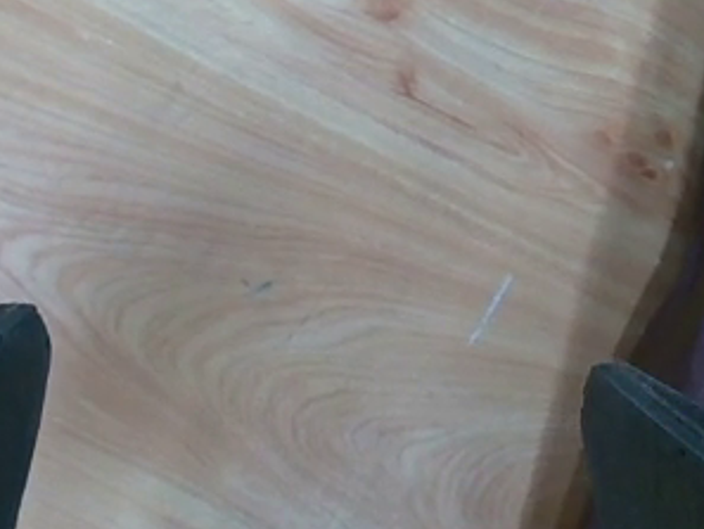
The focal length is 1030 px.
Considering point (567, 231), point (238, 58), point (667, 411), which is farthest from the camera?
point (567, 231)

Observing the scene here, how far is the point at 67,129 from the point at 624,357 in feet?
0.533

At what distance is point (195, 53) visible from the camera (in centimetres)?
26.3

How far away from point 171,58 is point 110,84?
0.056ft

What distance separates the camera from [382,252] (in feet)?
0.894

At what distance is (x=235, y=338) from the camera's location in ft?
0.859

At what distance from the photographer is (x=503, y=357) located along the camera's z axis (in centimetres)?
28.0

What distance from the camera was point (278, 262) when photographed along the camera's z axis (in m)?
0.265

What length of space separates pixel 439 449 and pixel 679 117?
117 mm

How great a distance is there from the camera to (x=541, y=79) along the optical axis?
0.941 feet

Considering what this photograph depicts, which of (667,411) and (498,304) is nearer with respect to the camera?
(667,411)

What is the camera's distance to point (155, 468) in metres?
0.255

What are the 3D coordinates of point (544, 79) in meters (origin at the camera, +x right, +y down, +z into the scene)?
(0.053, -0.052, 0.287)

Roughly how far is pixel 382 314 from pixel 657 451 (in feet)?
0.513

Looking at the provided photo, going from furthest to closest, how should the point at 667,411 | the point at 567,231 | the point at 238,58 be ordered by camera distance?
the point at 567,231, the point at 238,58, the point at 667,411

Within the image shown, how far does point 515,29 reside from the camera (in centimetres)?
28.6

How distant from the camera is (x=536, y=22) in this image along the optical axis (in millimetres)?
287

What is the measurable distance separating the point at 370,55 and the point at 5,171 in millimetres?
100

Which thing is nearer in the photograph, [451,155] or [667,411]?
[667,411]

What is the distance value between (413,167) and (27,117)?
101 millimetres

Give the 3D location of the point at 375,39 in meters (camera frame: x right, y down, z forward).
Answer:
(0.006, -0.061, 0.275)

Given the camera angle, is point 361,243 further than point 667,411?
Yes

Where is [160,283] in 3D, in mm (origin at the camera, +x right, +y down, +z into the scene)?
(-49, 5, 258)
